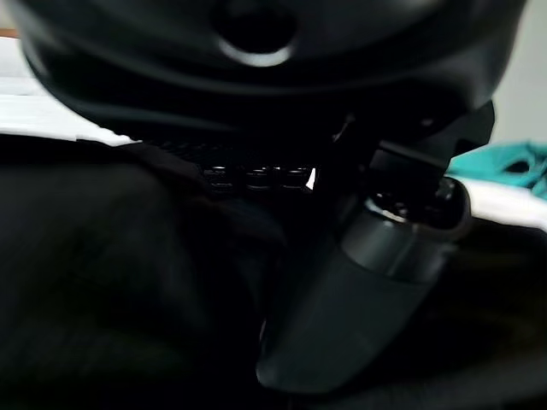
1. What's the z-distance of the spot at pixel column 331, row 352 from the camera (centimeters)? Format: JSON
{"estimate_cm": 7.0}
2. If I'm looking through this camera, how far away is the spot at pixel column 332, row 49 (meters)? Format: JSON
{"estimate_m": 0.051}
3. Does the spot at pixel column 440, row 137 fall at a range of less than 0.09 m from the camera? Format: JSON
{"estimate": true}
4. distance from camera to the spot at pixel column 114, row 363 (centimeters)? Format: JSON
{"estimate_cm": 9.4}
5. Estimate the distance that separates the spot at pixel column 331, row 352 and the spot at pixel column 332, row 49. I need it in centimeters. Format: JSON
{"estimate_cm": 7.2}
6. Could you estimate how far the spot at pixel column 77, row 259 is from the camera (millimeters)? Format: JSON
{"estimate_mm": 106}
